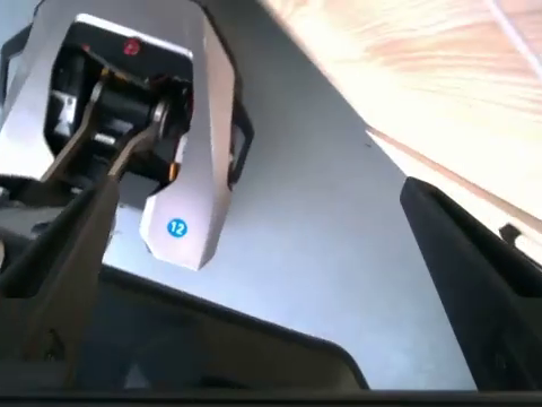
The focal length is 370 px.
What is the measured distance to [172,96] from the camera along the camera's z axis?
830mm

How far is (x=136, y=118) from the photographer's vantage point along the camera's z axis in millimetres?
795

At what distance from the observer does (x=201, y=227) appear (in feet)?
2.698

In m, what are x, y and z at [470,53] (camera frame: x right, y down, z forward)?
(0.120, -0.091, 0.233)

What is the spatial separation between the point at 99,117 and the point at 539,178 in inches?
30.80

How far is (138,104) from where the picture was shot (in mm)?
795

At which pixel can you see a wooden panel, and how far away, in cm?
(463, 78), 26.7 cm

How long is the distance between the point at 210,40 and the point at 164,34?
0.097 meters

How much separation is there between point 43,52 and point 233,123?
43.4cm

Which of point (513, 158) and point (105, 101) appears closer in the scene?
point (513, 158)

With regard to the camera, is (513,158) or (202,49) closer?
(513,158)

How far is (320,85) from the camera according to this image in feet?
2.897

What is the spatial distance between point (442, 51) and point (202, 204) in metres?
0.624

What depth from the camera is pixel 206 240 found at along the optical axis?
32.64 inches

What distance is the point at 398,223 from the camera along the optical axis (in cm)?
98.7

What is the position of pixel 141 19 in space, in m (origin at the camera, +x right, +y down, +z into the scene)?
(-0.269, -0.382, 0.739)

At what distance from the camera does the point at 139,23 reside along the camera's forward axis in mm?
740
